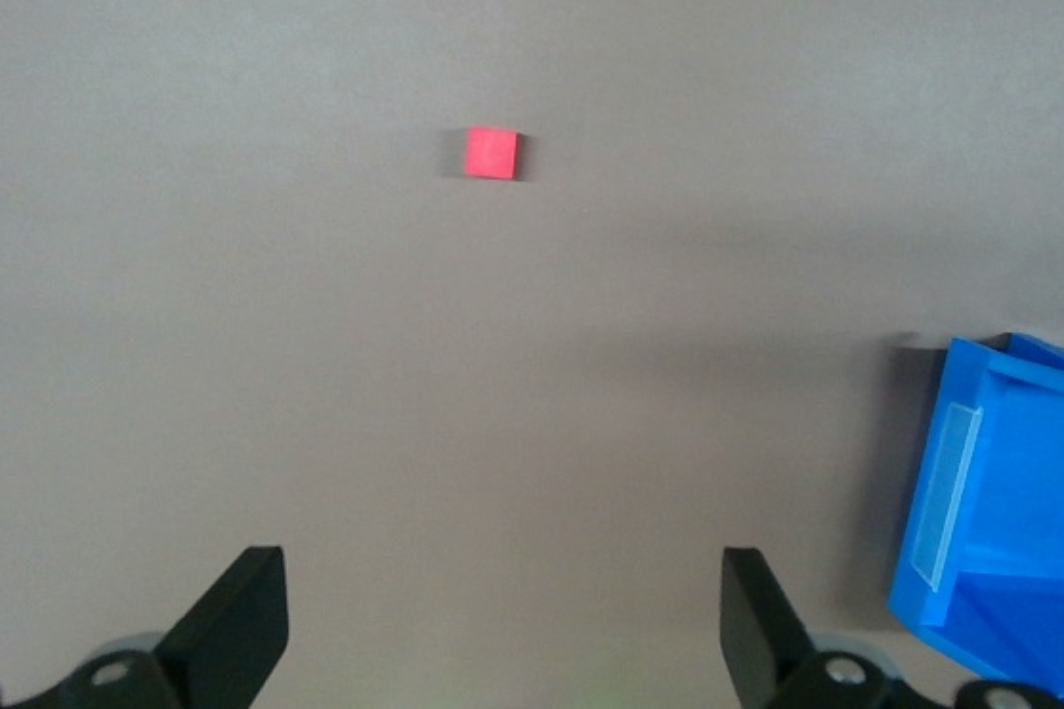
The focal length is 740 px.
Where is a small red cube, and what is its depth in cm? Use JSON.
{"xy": [489, 146], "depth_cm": 54.0}
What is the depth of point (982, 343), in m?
0.607
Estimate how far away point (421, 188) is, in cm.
58.1
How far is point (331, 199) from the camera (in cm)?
58.3
